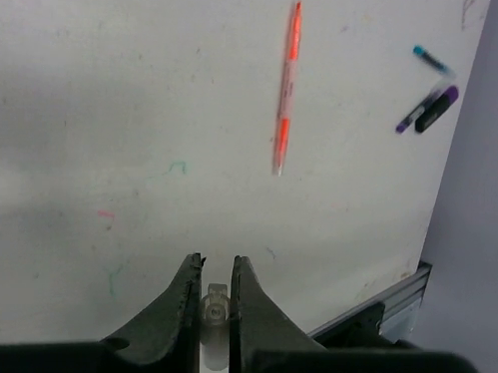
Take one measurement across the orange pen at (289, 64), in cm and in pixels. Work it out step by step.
Actual size ≈ 14.7 cm
Edge pixels: (277, 174), (297, 2)
Size in pixels = √((297 − 277)² + (174 − 2)²) = 173 px
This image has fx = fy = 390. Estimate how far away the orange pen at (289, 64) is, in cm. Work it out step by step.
Depth = focal length × actual size / size in pixels = 390 × 14.7 / 173 = 33.1 cm
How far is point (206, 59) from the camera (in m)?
0.272
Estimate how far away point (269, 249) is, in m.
0.389
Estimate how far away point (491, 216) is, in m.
0.675
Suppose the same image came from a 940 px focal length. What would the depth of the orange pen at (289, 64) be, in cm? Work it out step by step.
Depth = focal length × actual size / size in pixels = 940 × 14.7 / 173 = 79.9 cm
